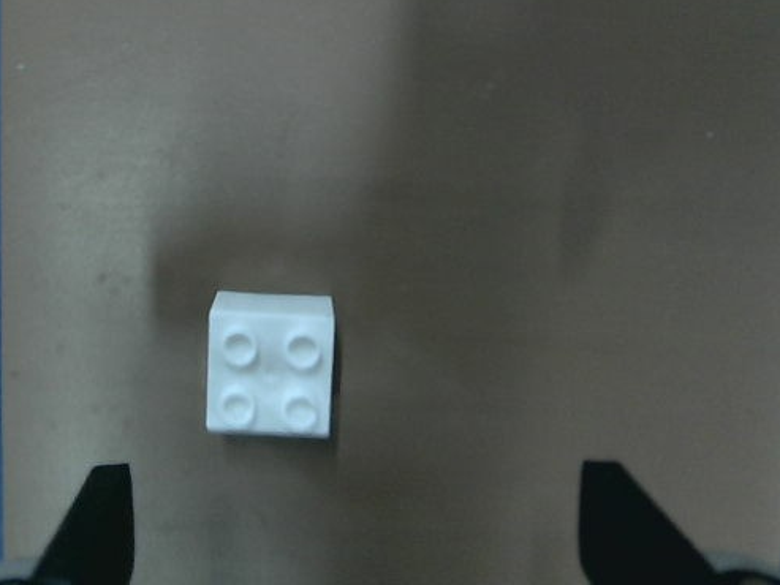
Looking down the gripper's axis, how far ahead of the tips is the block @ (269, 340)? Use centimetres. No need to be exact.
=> 3 cm
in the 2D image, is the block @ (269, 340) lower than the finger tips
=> no
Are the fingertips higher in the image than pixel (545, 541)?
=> yes
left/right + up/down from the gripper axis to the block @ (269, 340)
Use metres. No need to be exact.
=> left 0.02 m, up 0.02 m
